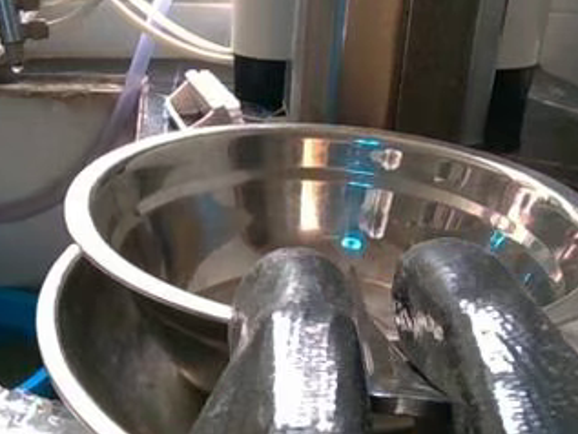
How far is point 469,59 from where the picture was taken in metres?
0.365

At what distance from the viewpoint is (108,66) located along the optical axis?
0.562 m

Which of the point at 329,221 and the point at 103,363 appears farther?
the point at 329,221

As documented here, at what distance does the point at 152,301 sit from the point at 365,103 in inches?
9.25

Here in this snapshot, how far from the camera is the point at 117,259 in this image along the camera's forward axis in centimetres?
16.0

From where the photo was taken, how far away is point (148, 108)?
45.4 centimetres

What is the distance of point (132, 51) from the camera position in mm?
568

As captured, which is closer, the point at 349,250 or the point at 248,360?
the point at 248,360

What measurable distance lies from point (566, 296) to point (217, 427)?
0.135m

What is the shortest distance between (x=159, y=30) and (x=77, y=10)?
0.378 feet

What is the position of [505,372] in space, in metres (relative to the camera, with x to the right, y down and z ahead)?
(0.020, 0.014, 0.066)

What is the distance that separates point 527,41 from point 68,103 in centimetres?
31.8

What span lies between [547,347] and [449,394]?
0.011 meters

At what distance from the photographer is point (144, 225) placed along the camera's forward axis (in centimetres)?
20.8

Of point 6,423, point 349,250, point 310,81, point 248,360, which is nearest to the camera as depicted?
point 248,360

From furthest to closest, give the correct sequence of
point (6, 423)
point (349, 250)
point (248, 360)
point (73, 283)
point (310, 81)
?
point (310, 81)
point (349, 250)
point (73, 283)
point (6, 423)
point (248, 360)

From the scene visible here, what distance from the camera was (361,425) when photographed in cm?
6.3

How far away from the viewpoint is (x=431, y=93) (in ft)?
1.206

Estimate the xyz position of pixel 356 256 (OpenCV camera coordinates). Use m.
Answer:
(0.020, 0.012, 0.223)

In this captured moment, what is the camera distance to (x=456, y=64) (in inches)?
14.33

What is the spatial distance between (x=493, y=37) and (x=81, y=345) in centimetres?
27.4

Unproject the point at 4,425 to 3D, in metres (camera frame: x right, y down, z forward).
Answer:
(-0.063, 0.046, 0.155)

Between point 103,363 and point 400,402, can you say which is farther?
point 103,363
